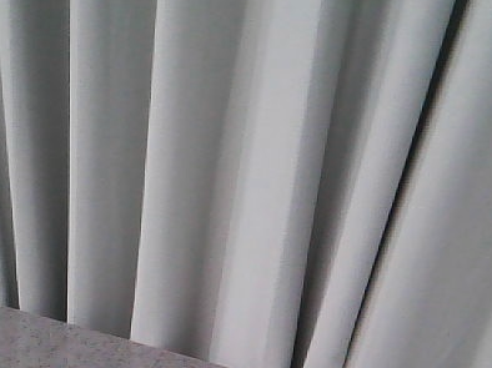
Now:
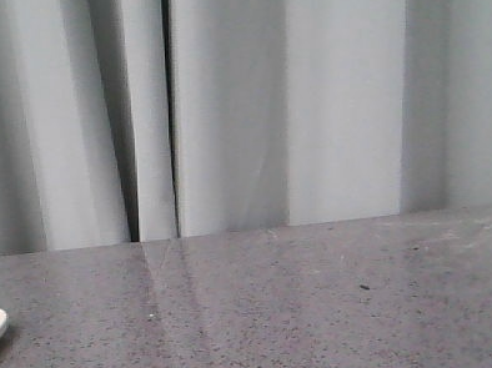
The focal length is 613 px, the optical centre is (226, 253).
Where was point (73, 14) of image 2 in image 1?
[306, 172]
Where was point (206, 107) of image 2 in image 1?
[409, 295]
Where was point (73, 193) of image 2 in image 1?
[249, 321]
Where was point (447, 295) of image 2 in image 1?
out of view
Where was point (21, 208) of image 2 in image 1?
[199, 307]
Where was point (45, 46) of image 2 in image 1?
[270, 191]
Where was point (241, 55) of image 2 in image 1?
[466, 253]
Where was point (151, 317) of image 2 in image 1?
out of view
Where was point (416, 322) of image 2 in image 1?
out of view
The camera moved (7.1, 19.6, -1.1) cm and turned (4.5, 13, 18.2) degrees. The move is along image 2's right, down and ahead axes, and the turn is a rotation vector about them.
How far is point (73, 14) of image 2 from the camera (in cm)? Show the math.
Match in image 1: (306, 172)
Lens distortion: small
Corrected for the turn = (306, 172) rotated by (-4.5, -13, -18.2) degrees = (147, 221)
Parallax in y = 221 − 14 = 207 px
Pixels from centre = 221 − 253 = -32 px
Depth = (focal length × move down − pixels from centre × move ahead) / parallax = (613 × 19.6 − (-32) × (-1.1)) / 207 = (12014.8 − 35.2) / 207 = 11979.6 / 207 = 57.9 cm
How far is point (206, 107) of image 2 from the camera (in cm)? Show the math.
Match in image 1: (409, 295)
Lens distortion: small
Corrected for the turn = (409, 295) rotated by (-4.5, -13, -18.2) degrees = (279, 304)
Parallax in y = 304 − 107 = 197 px
Pixels from centre = 304 − 253 = 51 px
Depth = (focal length × move down − pixels from centre × move ahead) / parallax = (613 × 19.6 − 51 × (-1.1)) / 197 = (12014.8 − (-56.1)) / 197 = 12070.9 / 197 = 61.3 cm
